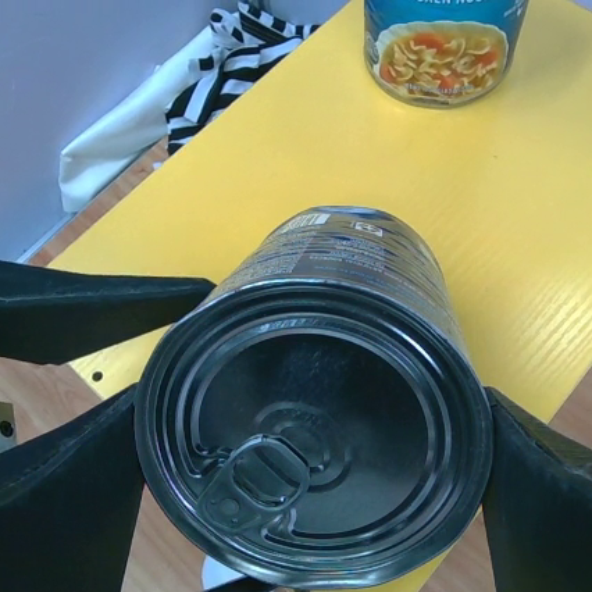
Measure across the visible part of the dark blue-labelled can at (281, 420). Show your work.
Real size: about 7.6 cm
Endpoints: (144, 471), (463, 354)
Size in pixels = sqrt((463 - 144)^2 + (471 - 354)^2) = 340 px
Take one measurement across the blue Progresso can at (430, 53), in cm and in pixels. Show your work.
Real size: about 7.7 cm
Endpoints: (366, 53), (513, 53)
Size in pixels = 513 - 366 = 147 px
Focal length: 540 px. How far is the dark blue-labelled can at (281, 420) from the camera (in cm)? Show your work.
Depth = focal length * real size / size in pixels = 540 * 7.6 / 340 = 12.1 cm
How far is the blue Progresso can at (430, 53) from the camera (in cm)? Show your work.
Depth = focal length * real size / size in pixels = 540 * 7.7 / 147 = 28.3 cm
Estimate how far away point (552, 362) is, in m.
0.24
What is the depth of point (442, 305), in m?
0.14
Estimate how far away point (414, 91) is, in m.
0.29
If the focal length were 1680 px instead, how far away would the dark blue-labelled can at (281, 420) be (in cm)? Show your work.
Depth = focal length * real size / size in pixels = 1680 * 7.6 / 340 = 37.6 cm
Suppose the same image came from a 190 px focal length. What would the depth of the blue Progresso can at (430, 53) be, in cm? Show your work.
Depth = focal length * real size / size in pixels = 190 * 7.7 / 147 = 10.0 cm
